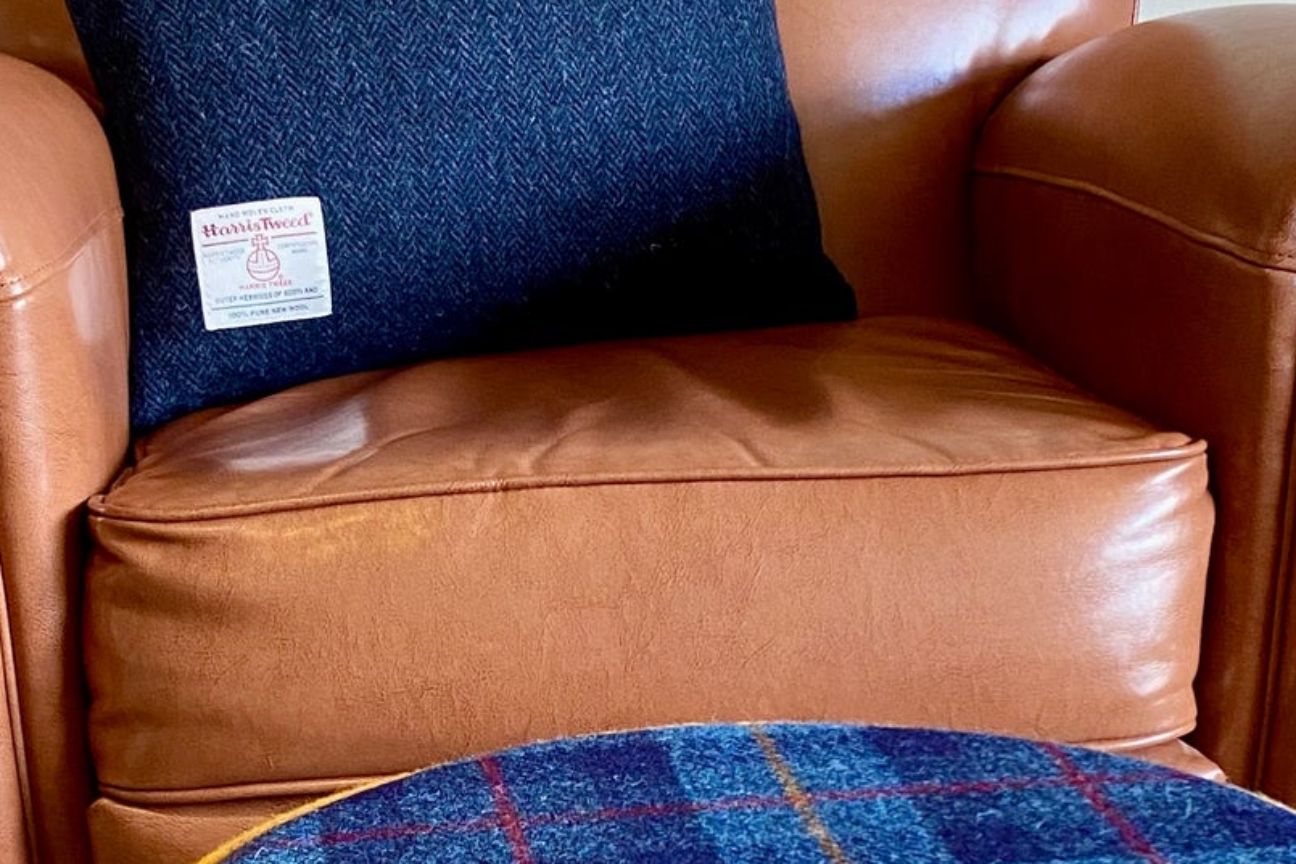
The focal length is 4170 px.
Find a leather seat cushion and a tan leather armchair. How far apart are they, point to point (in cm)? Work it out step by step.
Leather seat cushion: at (641, 562), depth ≈ 173.4 cm
Tan leather armchair: at (575, 534), depth ≈ 173.1 cm
Difference in the image plane ≈ 3.0 cm
Depth difference = 173.4 − 173.1 = 0.3 cm
Total distance = √(difference in the image plane² + depth difference²) = √(3.0² + 0.3²) = 3.0 cm
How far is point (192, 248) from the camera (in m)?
1.949
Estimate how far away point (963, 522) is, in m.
1.749
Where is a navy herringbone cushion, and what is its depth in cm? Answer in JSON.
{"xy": [437, 98], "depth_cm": 196.5}
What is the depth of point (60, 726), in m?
1.759
